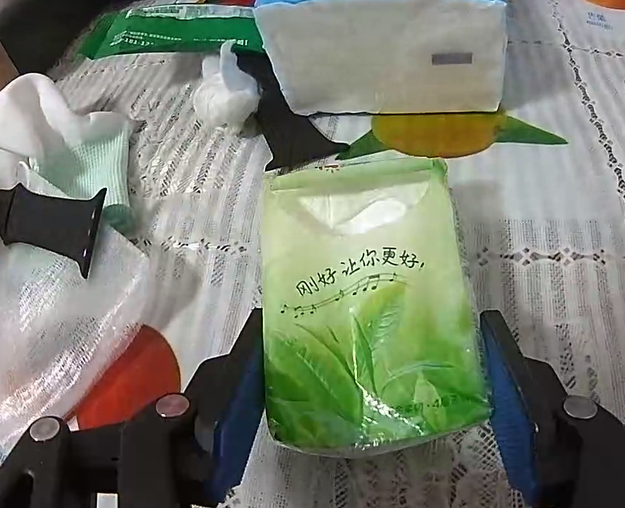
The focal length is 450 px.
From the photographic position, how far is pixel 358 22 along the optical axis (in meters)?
0.14

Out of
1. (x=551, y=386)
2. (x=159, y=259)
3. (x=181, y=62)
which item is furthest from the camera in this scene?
(x=181, y=62)

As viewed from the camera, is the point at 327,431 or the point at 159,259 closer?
the point at 327,431

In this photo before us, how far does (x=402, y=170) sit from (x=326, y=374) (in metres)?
0.06

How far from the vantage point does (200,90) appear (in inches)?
6.92

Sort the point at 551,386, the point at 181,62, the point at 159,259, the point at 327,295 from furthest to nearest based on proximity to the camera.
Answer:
the point at 181,62
the point at 159,259
the point at 327,295
the point at 551,386

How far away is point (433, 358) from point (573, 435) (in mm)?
38

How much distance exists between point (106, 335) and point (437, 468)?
4.33 inches

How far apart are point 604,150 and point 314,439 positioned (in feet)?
0.48

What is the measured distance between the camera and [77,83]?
0.24 meters

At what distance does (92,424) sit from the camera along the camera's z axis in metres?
0.13

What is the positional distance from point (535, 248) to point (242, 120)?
0.398 feet

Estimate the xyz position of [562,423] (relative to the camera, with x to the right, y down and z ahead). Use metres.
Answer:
(0.044, 0.033, 0.069)

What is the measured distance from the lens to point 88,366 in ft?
0.45

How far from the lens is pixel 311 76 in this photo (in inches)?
6.38

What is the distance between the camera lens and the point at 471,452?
0.11 meters

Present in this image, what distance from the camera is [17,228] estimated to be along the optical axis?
0.16 m

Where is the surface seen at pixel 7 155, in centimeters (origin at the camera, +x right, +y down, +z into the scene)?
(-14.7, -4.1, 17.4)

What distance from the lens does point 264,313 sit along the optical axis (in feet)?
0.36

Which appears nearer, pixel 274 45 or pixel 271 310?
pixel 271 310

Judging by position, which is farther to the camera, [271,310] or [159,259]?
[159,259]

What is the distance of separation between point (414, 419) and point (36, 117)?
0.20 m

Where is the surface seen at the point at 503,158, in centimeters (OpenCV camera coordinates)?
(6.9, -3.4, 15.1)
